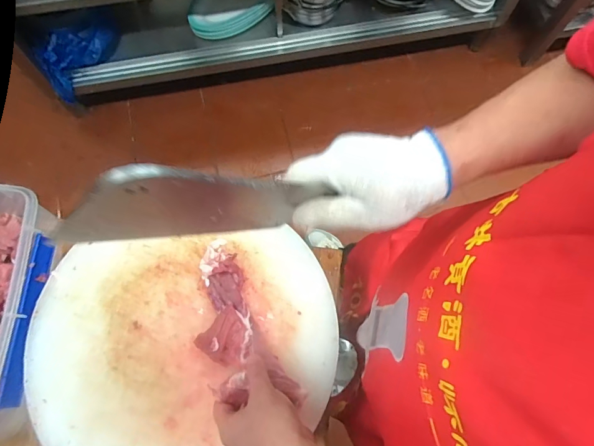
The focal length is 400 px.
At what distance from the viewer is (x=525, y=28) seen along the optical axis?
1.579 meters

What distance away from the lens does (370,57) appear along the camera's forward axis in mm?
1675

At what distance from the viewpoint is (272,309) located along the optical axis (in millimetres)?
548

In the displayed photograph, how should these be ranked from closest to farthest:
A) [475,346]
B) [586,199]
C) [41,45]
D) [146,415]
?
[586,199], [475,346], [146,415], [41,45]

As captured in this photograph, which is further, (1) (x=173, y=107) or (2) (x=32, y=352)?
(1) (x=173, y=107)

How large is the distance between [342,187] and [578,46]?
21.7 centimetres

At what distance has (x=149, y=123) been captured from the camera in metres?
1.654

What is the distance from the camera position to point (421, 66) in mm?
1632

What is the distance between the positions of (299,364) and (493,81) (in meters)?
1.480

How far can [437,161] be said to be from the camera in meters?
0.335

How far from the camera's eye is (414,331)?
0.326 m

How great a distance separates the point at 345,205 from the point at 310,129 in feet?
4.400

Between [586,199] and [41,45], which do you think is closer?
[586,199]

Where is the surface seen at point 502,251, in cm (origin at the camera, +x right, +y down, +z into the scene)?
(13.7, 1.9, 26.5)

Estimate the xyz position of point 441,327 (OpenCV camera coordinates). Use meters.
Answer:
(0.107, 0.078, 0.294)

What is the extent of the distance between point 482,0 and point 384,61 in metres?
0.406

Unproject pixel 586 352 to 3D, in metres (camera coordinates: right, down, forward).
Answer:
(0.128, 0.057, 0.176)

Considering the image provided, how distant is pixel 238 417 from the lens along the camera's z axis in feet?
1.422

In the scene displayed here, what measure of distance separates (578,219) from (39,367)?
62.3 cm

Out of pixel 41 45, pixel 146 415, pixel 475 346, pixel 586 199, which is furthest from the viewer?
pixel 41 45

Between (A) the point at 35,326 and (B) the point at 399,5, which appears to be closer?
(A) the point at 35,326

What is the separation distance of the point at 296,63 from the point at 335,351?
1388mm

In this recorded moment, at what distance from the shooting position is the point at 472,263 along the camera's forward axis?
285 mm
